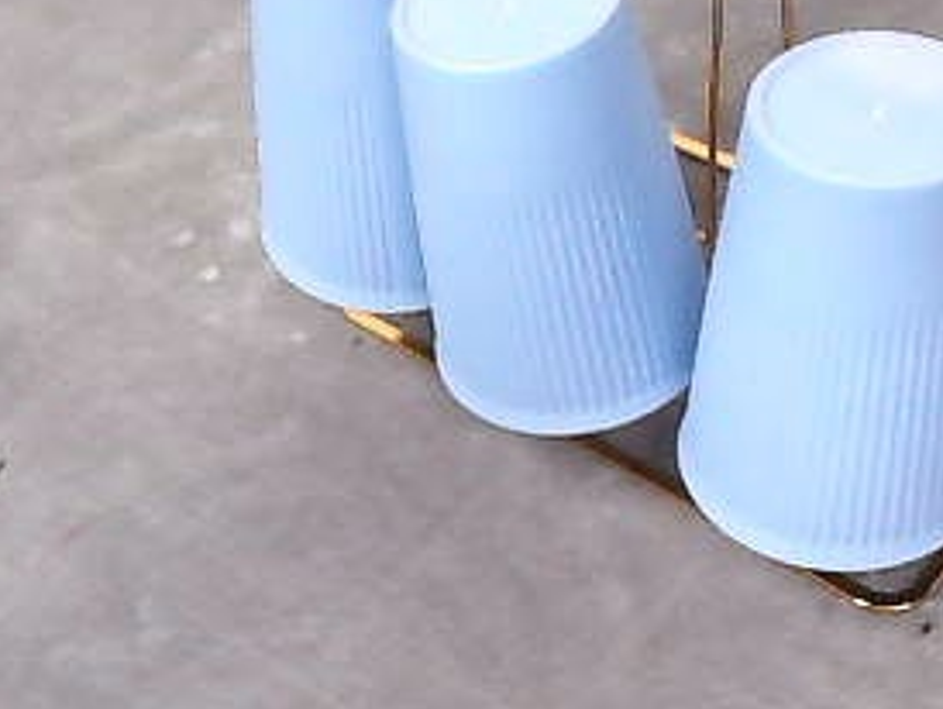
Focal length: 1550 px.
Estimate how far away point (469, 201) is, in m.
0.37
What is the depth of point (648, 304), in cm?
38.9
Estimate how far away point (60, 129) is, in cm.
60.8
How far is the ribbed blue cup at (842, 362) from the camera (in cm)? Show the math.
Actual size ≈ 12.2 cm
Opposite edges: (828, 569), (866, 34)
Apparent size = √((866 − 828)² + (569 − 34)²) = 536 px
Distance = focal length × actual size ÷ apparent size = 1550 × 12.2 ÷ 536 = 35.3 cm
